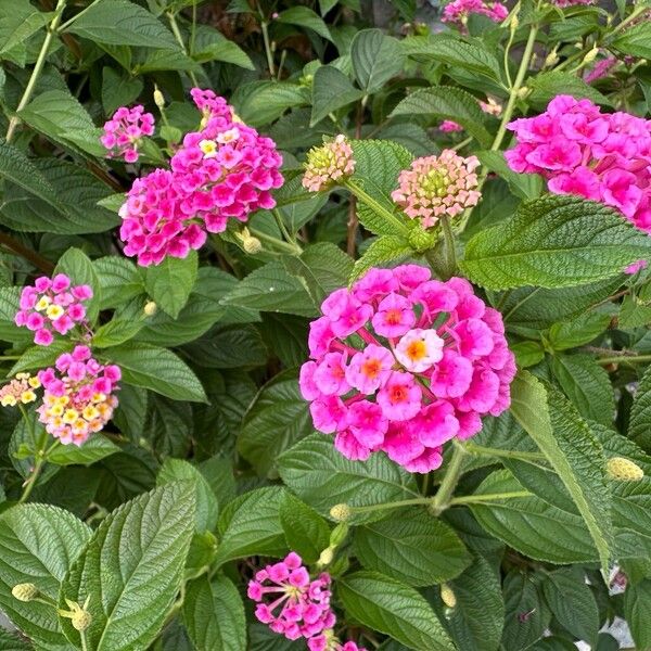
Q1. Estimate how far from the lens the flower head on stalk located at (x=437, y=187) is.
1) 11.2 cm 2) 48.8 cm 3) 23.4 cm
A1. 3

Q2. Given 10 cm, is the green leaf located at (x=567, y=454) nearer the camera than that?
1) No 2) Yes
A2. 1

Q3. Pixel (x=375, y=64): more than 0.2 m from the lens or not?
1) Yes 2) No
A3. 1

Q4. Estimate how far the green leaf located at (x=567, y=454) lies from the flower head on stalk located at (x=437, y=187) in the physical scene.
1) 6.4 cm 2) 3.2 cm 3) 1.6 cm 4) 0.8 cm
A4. 1

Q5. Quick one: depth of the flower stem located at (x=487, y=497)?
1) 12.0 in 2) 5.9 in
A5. 1

